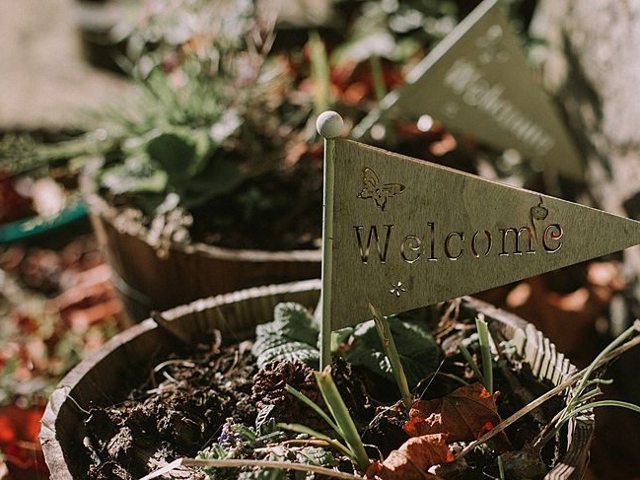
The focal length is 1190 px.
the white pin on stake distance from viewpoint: 21.4 inches
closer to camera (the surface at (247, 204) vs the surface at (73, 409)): the surface at (73, 409)
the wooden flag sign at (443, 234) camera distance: 22.6 inches
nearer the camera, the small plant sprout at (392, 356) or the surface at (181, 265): the small plant sprout at (392, 356)
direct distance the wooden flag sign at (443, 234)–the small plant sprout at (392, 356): 2.5 inches
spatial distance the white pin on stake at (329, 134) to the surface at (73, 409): 7.5 inches
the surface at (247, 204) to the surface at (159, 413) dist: 10.2 inches
